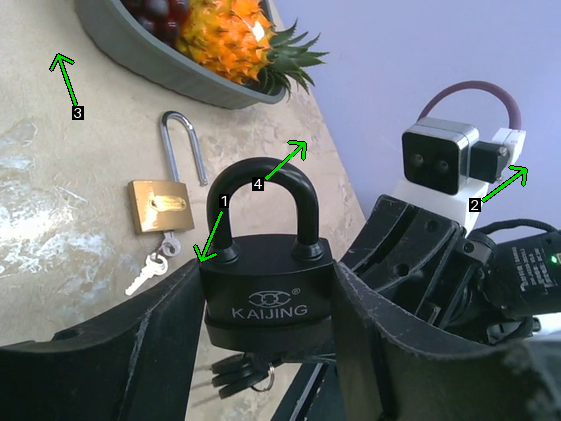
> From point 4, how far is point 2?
40.4 cm
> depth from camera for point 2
61.2 cm
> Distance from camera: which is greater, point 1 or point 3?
Point 3
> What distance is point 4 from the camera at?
59.0 cm
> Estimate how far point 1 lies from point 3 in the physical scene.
24.8 cm
